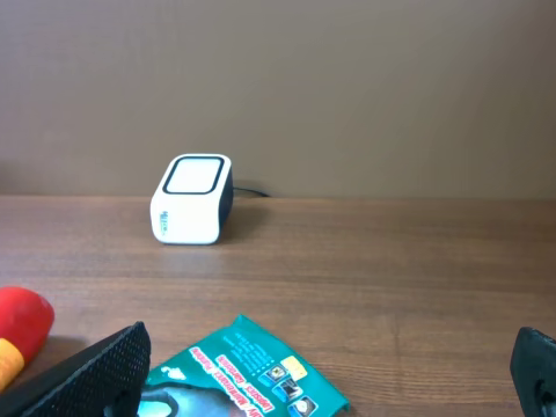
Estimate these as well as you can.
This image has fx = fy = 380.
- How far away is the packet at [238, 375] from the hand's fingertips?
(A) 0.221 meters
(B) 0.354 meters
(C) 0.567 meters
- (A) 0.221 meters
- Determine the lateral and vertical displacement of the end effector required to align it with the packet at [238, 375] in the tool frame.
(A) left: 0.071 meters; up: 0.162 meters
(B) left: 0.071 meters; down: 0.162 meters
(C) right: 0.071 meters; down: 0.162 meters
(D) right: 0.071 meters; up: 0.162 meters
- (B) left: 0.071 meters; down: 0.162 meters
